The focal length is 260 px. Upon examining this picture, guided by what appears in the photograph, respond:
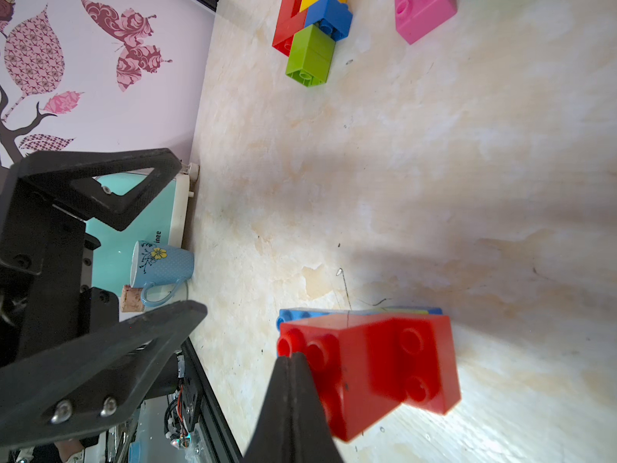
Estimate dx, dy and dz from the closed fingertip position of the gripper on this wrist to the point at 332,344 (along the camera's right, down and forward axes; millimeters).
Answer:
(14, -9, 0)

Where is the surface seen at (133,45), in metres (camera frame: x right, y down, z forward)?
(-0.417, -0.413, 0.576)

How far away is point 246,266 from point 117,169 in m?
0.21

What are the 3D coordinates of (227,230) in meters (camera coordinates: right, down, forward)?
(-0.133, -0.002, 0.412)

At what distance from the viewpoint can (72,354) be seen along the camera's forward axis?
9.4cm

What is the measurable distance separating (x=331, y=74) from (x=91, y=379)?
284 millimetres

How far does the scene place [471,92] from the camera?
0.524ft

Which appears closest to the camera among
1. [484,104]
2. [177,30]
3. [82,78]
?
[484,104]

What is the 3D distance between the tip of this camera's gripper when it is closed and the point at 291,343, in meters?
0.01

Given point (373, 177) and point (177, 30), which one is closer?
point (373, 177)

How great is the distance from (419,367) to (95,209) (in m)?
0.21

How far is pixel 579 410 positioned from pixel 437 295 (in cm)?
6.6

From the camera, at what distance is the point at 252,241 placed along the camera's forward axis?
0.35 meters

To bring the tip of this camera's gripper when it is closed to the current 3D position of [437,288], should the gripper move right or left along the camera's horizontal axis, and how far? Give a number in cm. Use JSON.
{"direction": "right", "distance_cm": 8.3}

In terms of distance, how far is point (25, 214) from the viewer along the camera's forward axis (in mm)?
130

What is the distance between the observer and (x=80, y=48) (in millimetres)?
524

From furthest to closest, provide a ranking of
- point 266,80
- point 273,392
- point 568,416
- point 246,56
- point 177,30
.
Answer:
point 177,30
point 246,56
point 266,80
point 568,416
point 273,392

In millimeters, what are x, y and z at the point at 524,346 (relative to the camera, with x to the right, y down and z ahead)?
(101, 50, 132)

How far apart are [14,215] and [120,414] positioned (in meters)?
0.11

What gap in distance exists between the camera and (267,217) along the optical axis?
32.1 cm

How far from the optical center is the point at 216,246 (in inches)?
17.32

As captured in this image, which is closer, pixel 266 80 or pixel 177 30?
pixel 266 80

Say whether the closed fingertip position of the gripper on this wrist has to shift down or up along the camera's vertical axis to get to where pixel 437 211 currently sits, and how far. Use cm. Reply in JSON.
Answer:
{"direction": "up", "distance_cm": 6.0}

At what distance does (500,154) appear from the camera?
0.15 meters

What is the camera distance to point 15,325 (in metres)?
0.12

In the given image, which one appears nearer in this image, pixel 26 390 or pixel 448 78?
pixel 26 390

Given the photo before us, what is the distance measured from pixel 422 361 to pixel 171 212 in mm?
552
